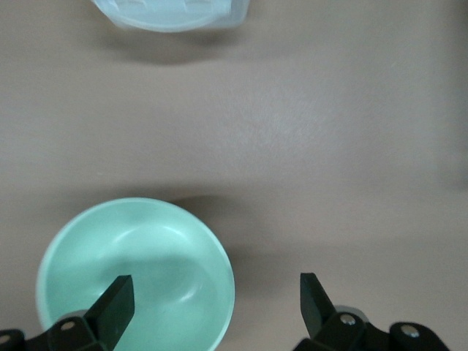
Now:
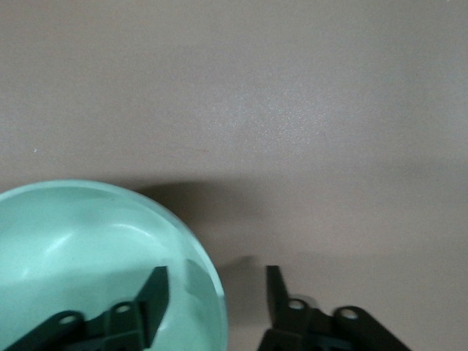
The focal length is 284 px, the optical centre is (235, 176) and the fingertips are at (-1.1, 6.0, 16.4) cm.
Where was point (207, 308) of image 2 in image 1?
[220, 284]
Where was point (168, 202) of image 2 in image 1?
[192, 209]
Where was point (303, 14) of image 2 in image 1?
[288, 77]
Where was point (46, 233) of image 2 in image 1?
[110, 229]
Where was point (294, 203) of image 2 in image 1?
[282, 211]
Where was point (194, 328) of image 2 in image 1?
[213, 298]
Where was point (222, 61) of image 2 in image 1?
[230, 110]
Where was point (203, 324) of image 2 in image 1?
[219, 294]
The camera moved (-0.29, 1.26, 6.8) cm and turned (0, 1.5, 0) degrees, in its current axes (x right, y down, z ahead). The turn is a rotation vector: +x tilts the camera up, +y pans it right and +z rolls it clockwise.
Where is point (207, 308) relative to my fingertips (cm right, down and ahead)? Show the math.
Match in image 1: (220, 284)
Lens distortion: small
Without the rotation = (220, 284) rotated by (0, -1.5, 0) degrees = (213, 284)
Shift in y = 284 − 308 = -24 px
Pixels from centre = 284 − 176 = 108 px
Depth = (focal length × move down − pixels from centre × move ahead) / shift = (284 × 1.26 − 108 × 6.8) / (-24) = (357.84 − 734.4) / (-24) = -376.56 / (-24) = 15.7 cm
Right of the camera = (x − centre x) × depth / focal length = (207 − 235) × 15.7 / 284 = -1.5 cm
Down from the camera = (y − centre y) × depth / focal length = (308 − 176) × 15.7 / 284 = 7.3 cm
From the fingertips = (right, down, depth) − fingertips = (-1.5, 7.3, 15.7) − (-1.1, 6.0, 16.4) = (-0.4, 1.3, -0.7) cm
If I closed now, would that point be between the fingertips? maybe
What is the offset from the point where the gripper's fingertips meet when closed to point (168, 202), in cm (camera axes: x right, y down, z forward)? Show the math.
Match in image 1: (192, 209)
Lens distortion: small
Without the rotation = (192, 209) rotated by (0, -1.5, 0) degrees = (184, 209)
Shift in x = 184 − 168 = 16 px
Pixels from centre = 184 − 235 = -51 px
Depth = (focal length × move right − pixels from centre × move ahead) / shift = (284 × (-0.29) − (-51) × 6.8) / 16 = (-82.36 − (-346.8)) / 16 = 264.44 / 16 = 16.5 cm
Right of the camera = (x − centre x) × depth / focal length = (168 − 235) × 16.5 / 284 = -3.9 cm
Down from the camera = (y − centre y) × depth / focal length = (202 − 176) × 16.5 / 284 = 1.5 cm
From the fingertips = (right, down, depth) − fingertips = (-3.9, 1.5, 16.5) − (-1.1, 6.0, 16.4) = (-2.8, -4.5, 0.1) cm
If I closed now, would that point be between the fingertips? no
